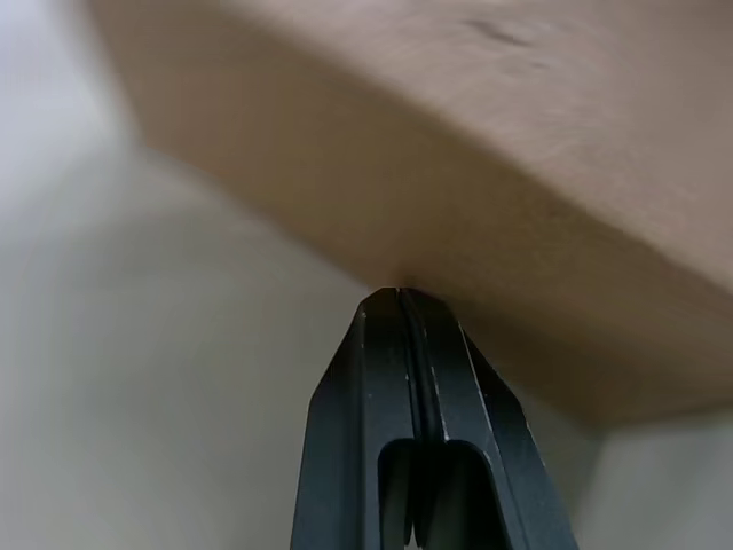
Guess how far the spot at (346, 256) is from the lens. Give it in cm. Just the number. 9.8
Checking: how far is the spot at (569, 253) from my camera right now (cm)? Just the number. 6.1
What's the camera's distance to the spot at (501, 407) (cm)? Just the number. 6.3
I want to know how far the spot at (513, 265) is from the camera. Give it in cm. Just the number. 6.8
what is distance of the spot at (446, 445) to the camera
Give it in cm. Just the number. 5.8
